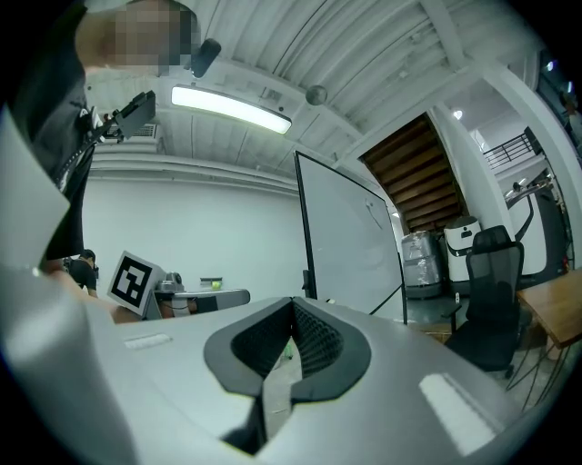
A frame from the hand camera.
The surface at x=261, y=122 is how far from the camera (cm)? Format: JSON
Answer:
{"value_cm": 114.5}
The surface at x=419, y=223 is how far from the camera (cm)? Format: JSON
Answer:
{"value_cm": 222.8}
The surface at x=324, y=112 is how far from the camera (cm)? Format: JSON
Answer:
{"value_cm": 121.4}
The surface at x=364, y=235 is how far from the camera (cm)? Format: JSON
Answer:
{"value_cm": 80.4}
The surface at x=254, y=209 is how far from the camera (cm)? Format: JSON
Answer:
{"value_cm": 234.0}
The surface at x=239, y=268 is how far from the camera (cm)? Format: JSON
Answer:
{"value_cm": 192.1}
